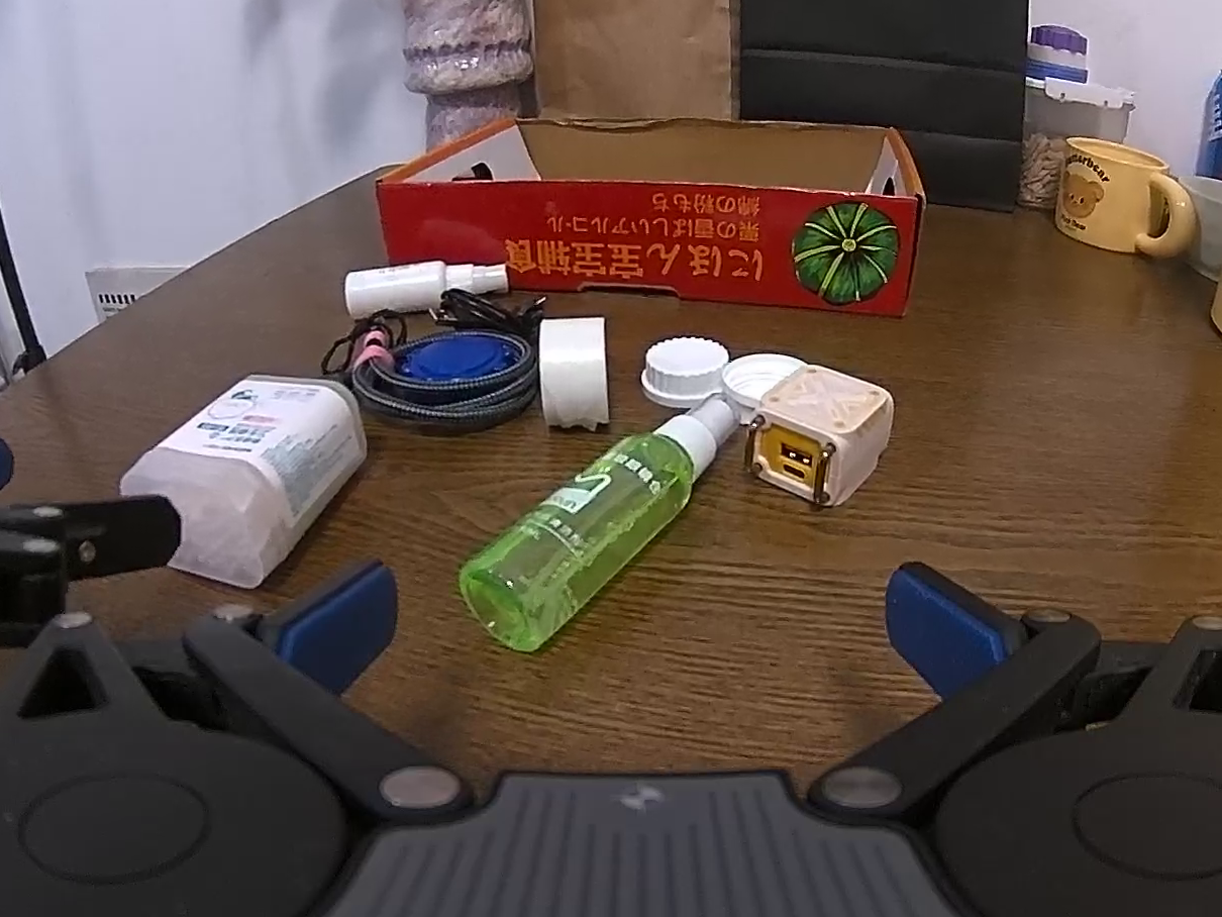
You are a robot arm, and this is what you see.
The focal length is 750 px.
Prompt: Planning a pinch grasp on the green spray bottle: how wide is it?
[1] 1.2 in [2] 2.7 in
Response: 1

Prompt: Can you tell me which is farther away, the green spray bottle or the red cardboard box?
[1] the green spray bottle [2] the red cardboard box
Response: 2

Prompt: The red cardboard box located at (785, 214) from the green spray bottle located at (532, 579), distance?
[1] 3.6 in [2] 10.4 in [3] 7.3 in [4] 5.2 in
Response: 2

